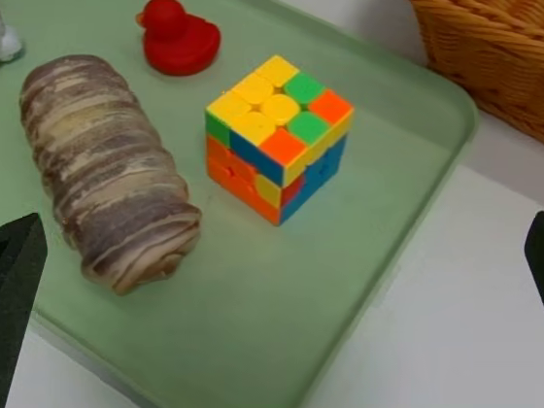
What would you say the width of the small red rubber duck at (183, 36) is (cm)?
5.2
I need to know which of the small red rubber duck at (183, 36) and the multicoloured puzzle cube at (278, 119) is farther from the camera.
small red rubber duck
